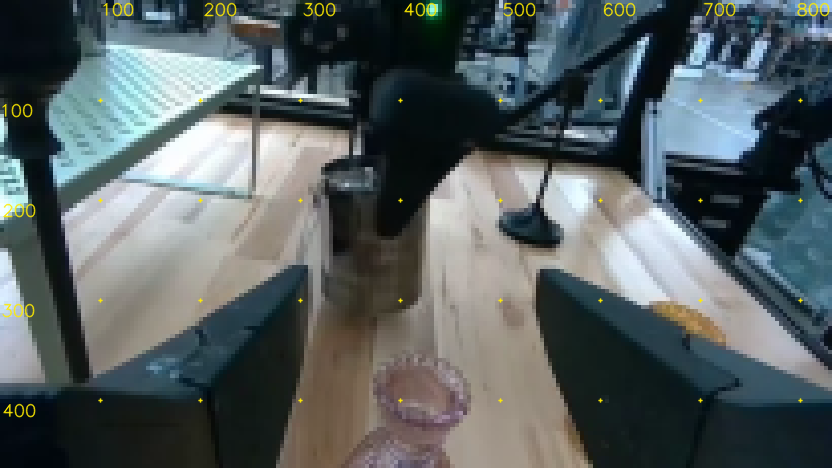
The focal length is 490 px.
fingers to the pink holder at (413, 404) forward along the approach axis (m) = 0.07
